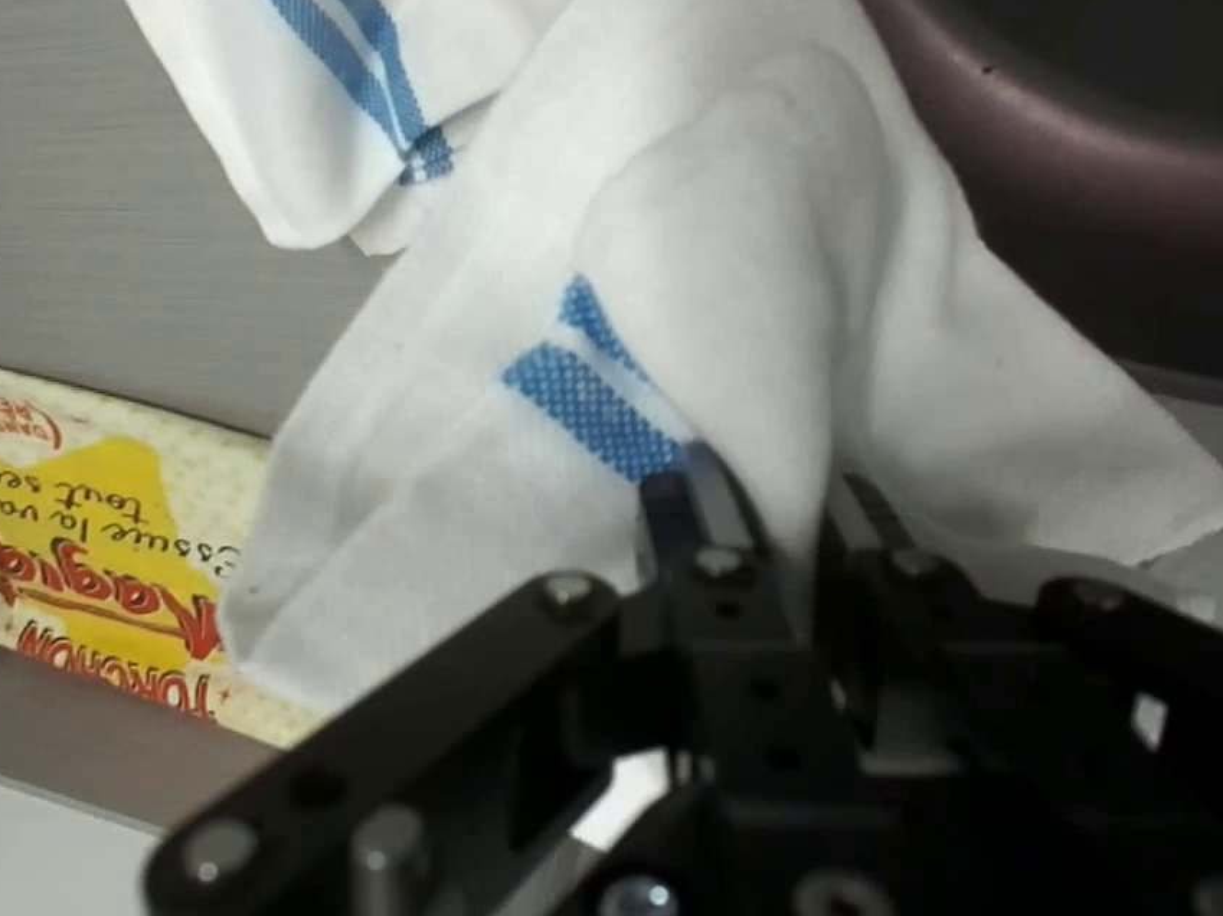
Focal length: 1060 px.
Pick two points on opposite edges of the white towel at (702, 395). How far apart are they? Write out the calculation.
Actual span ≈ 13.6 cm
Endpoints: (298, 702), (961, 199)
Apparent span = √((961 - 298)² + (702 - 199)²) = 832 px
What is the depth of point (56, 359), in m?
0.542
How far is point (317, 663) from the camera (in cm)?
17.5
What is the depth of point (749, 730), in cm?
9.2
